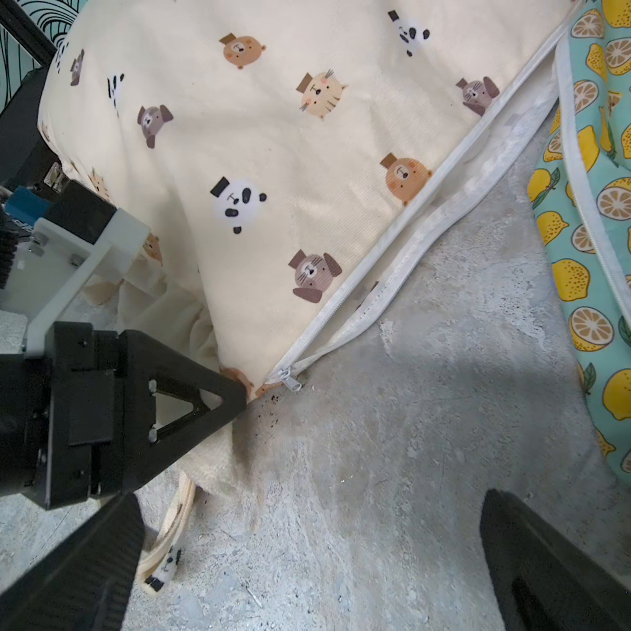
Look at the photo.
Q1. The zipper at pixel (x=419, y=240), left or right of the fingertips, and how much?
Options: 81mm right | 81mm left
A1. 81mm right

Q2. Where along the depth axis is the zipper at pixel (x=419, y=240), counting from the camera?
Options: 144mm | 86mm | 241mm
A2. 241mm

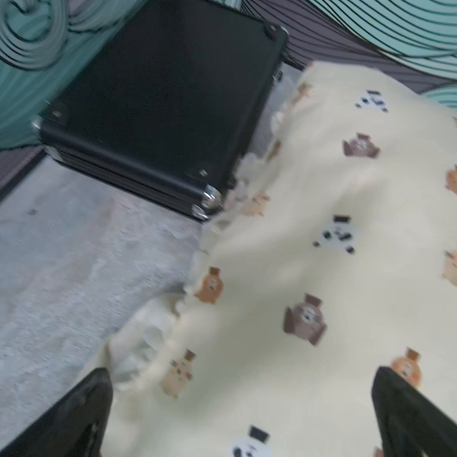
Q3. The cream pillowcase at pixel (x=378, y=272), left or right of the fingertips, and how much?
Options: 94mm right | 94mm left
A3. 94mm right

Q4. Where along the depth axis is the cream pillowcase at pixel (x=378, y=272), counting from the camera?
Options: 313mm | 104mm | 181mm
A4. 181mm

